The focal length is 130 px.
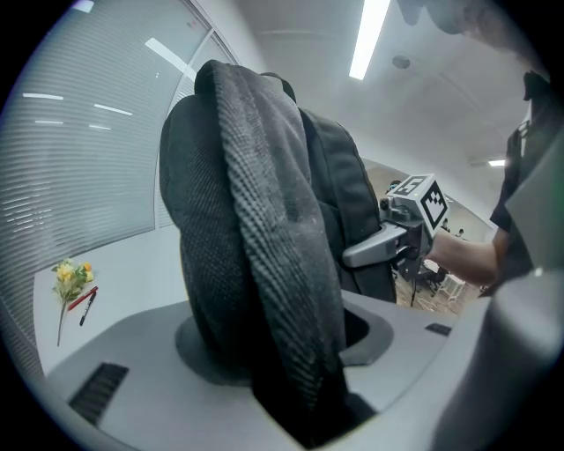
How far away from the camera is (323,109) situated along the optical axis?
2037mm

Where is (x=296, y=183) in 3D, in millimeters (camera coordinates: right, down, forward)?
(8, -26, 80)

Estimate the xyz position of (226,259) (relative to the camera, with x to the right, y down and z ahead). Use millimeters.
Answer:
(-26, 16, 56)

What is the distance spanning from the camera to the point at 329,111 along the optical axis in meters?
2.030

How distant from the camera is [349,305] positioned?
7.6cm

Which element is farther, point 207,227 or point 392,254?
point 392,254

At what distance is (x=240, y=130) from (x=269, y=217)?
0.043 metres

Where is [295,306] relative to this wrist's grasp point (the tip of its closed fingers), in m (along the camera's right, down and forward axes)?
(-0.003, -0.015, -0.054)

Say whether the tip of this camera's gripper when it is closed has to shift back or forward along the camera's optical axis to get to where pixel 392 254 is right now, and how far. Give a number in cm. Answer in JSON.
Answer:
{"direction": "forward", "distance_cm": 4.6}

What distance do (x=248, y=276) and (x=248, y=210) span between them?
3.1 cm

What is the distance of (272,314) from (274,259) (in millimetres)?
26

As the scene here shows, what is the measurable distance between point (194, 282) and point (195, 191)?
0.044 m

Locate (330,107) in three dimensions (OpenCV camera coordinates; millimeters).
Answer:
(893, -2279, 2004)

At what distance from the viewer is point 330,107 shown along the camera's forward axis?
2002 mm

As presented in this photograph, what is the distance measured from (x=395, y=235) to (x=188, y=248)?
0.219m

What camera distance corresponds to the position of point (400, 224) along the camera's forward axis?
0.156 metres

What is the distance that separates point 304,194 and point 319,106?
3.094m

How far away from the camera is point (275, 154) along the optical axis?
7.6 cm

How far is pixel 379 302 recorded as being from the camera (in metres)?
0.070

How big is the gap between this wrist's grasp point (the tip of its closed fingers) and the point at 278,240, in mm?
71

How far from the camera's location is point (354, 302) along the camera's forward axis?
0.252ft

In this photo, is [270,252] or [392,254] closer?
[270,252]

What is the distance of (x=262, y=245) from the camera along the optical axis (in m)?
0.054

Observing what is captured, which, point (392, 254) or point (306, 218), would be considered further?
point (392, 254)
